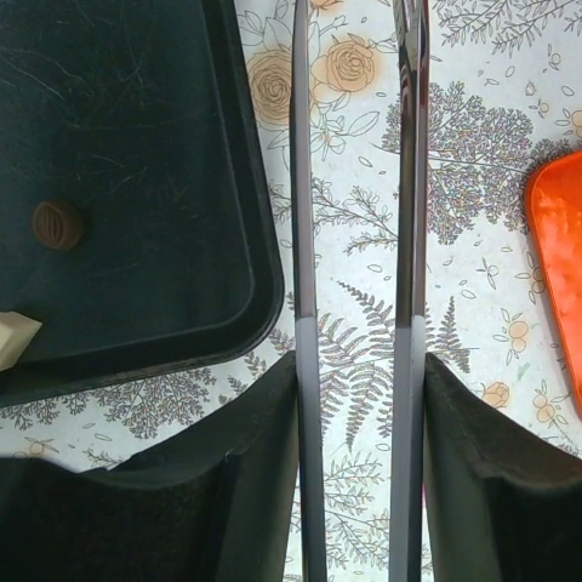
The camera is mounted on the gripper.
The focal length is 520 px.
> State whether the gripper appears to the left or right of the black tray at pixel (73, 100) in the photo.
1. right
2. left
1. right
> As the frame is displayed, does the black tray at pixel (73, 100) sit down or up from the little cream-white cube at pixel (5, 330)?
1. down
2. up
2. up
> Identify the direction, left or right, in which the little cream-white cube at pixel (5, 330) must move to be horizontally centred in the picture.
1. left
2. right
2. right
